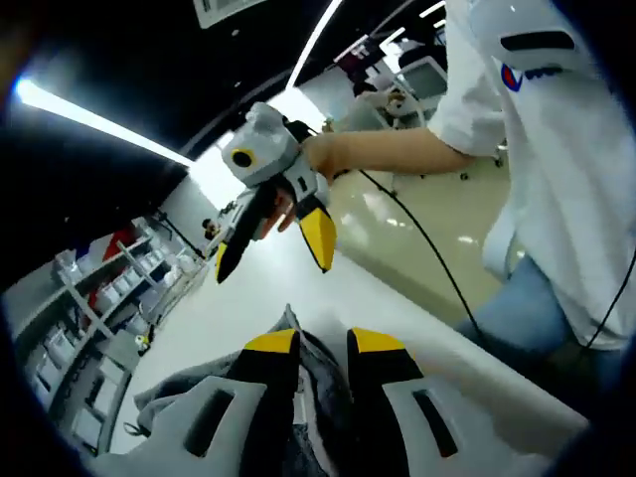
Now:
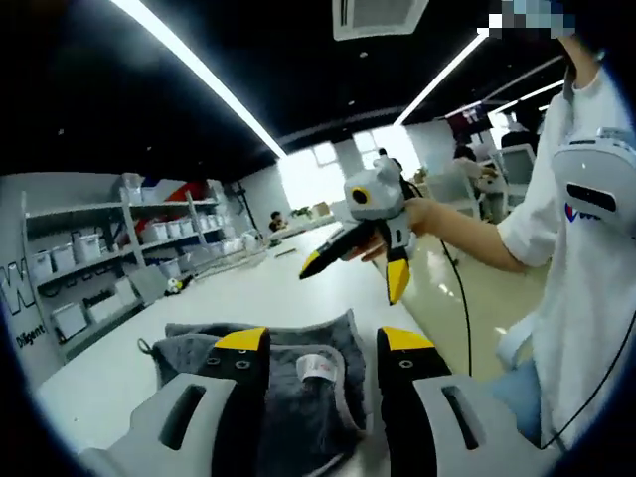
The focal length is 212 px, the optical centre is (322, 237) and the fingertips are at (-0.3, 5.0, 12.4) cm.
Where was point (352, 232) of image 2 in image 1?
[252, 204]
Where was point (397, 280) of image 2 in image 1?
[318, 237]
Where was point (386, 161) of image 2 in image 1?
[261, 108]
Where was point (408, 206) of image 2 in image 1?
[304, 147]
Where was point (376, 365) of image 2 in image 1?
[349, 366]
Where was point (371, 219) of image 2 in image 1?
[266, 179]
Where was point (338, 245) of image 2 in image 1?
[243, 226]
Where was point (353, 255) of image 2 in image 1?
[266, 230]
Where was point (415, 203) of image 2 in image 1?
[312, 141]
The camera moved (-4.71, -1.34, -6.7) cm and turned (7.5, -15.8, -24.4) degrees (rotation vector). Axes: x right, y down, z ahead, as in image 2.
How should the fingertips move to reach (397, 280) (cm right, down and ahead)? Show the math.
Match in image 1: (318, 237)
Lens distortion: too large to triangulate
Depth by eye ≈ 19.9 cm
Right of the camera ≈ 7.5 cm
Down from the camera ≈ 4.3 cm
From the fingertips = (right, down, depth) − fingertips = (7.5, 4.3, 19.9) − (-0.3, 5.0, 12.4) = (7.8, -0.7, 7.5) cm
Between the fingers? no
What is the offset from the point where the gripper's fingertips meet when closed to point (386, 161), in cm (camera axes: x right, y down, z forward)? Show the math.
Match in image 1: (261, 108)
Lens distortion: too large to triangulate
Depth by eye ≈ 26.6 cm
Right of the camera ≈ 8.7 cm
Down from the camera ≈ -10.4 cm
From the fingertips = (right, down, depth) − fingertips = (8.7, -10.4, 26.6) − (-0.3, 5.0, 12.4) = (9.0, -15.4, 14.2) cm
Between the fingers? no
